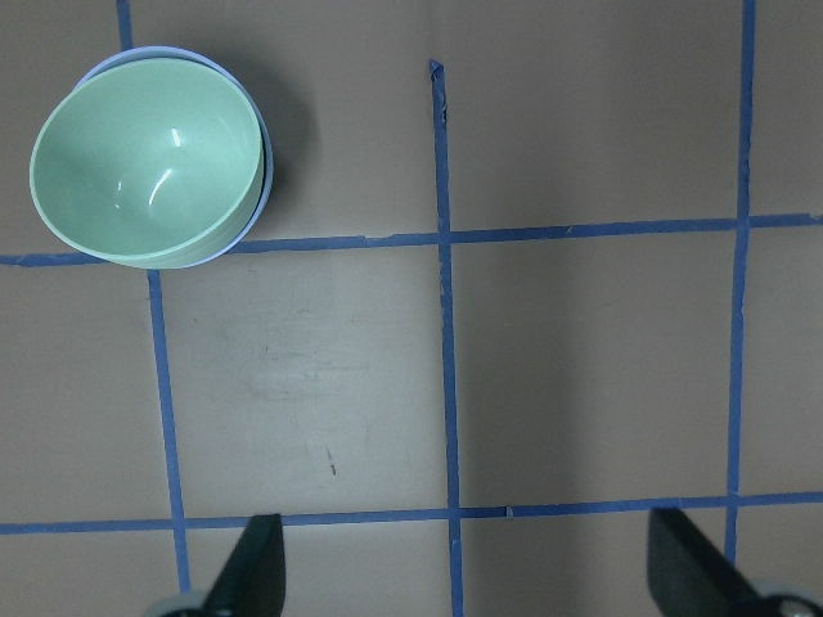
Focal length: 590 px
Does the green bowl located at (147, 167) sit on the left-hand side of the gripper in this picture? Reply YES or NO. YES
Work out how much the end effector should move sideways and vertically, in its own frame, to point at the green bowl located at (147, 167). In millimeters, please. 219 mm left and 135 mm up
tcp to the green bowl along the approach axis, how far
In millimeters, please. 314 mm
